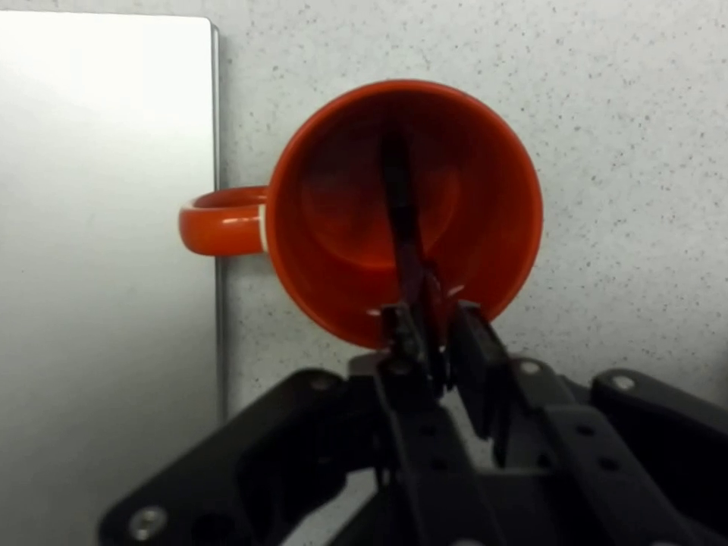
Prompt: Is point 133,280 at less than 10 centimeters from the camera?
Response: Nope

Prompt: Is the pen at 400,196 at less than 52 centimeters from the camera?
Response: Yep

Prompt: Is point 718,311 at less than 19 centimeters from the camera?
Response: Nope

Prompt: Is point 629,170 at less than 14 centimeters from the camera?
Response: Nope

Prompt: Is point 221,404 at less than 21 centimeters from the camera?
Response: Nope

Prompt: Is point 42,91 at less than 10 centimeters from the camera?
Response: Nope

